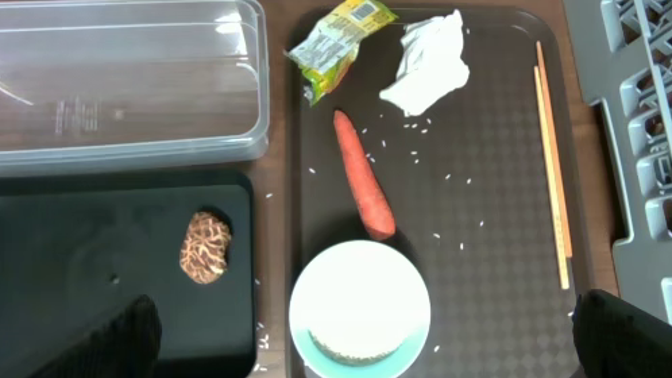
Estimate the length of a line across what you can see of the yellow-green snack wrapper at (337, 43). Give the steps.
Physical size ≈ 5.6 cm
Opposite edges: (316, 23), (354, 60)
Size in pixels = √((354 - 316)² + (60 - 23)²) = 53 px
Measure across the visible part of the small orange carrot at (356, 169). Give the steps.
Physical size ≈ 13.5 cm
Opposite edges: (333, 114), (386, 238)
Size in pixels = √((386 - 333)² + (238 - 114)²) = 135 px
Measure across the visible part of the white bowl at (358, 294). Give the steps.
Physical size ≈ 11.9 cm
Opposite edges: (289, 315), (429, 315)
Size in pixels = 429 - 289 = 140 px
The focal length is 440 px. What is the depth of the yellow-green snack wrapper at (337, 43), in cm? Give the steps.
Distance from the camera = focal length × physical size / size in pixels = 440 × 5.6 / 53 = 46.5 cm
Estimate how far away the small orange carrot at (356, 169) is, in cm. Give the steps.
Distance from the camera = focal length × physical size / size in pixels = 440 × 13.5 / 135 = 44.0 cm
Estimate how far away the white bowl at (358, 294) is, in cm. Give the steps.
Distance from the camera = focal length × physical size / size in pixels = 440 × 11.9 / 140 = 37.4 cm
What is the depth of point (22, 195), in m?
0.410
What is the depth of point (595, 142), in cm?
47.9
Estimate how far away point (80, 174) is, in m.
0.406
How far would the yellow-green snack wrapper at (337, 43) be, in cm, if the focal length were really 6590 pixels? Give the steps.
Distance from the camera = focal length × physical size / size in pixels = 6590 × 5.6 / 53 = 696.3 cm
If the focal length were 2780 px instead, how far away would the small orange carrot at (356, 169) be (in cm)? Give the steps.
Distance from the camera = focal length × physical size / size in pixels = 2780 × 13.5 / 135 = 278.0 cm
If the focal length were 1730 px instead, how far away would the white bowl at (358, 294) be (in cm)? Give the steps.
Distance from the camera = focal length × physical size / size in pixels = 1730 × 11.9 / 140 = 147.1 cm
